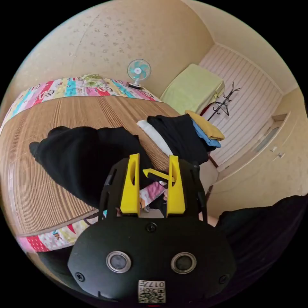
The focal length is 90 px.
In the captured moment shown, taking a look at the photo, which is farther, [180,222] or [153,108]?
[153,108]

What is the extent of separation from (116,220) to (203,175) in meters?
2.119

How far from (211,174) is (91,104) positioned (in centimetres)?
254.7

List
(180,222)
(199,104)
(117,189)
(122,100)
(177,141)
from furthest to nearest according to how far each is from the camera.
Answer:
(199,104) → (122,100) → (177,141) → (117,189) → (180,222)

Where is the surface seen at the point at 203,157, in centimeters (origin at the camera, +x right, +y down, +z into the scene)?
(27.0, -0.2, 46.1)

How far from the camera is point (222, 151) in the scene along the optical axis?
2054 mm

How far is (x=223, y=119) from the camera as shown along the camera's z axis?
5.526 ft

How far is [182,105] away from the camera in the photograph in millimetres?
1757

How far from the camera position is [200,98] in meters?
1.502

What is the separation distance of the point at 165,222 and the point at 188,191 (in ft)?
0.122

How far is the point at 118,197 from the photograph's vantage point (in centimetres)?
6.8

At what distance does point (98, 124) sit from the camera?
39.5cm

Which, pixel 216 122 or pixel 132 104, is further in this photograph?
pixel 216 122

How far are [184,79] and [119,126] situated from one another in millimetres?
2082

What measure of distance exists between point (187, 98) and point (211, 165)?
1845 mm

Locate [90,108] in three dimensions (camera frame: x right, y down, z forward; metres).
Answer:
(-0.406, -0.307, 0.440)

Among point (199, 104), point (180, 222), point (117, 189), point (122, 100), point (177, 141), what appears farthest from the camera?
point (199, 104)

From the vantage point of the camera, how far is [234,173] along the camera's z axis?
1.239 metres

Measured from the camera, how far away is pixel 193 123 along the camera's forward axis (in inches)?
21.18

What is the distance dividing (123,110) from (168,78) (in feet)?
5.900

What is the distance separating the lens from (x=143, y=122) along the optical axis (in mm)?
538

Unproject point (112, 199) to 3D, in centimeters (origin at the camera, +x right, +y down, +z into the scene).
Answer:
(-3.6, 3.5, 6.6)

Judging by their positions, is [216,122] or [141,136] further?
[216,122]
